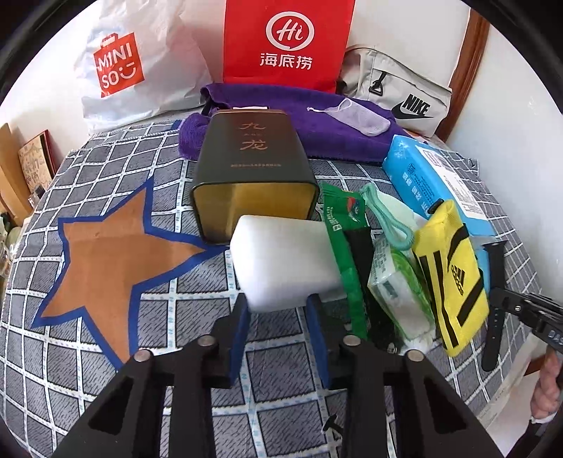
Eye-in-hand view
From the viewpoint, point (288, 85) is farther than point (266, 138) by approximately 7.3 inches.
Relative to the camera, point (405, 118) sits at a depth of 15.0 inches.
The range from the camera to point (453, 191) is 6.6 inches.
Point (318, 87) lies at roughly 13.4 inches from the camera.
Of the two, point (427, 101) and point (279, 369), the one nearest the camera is point (279, 369).
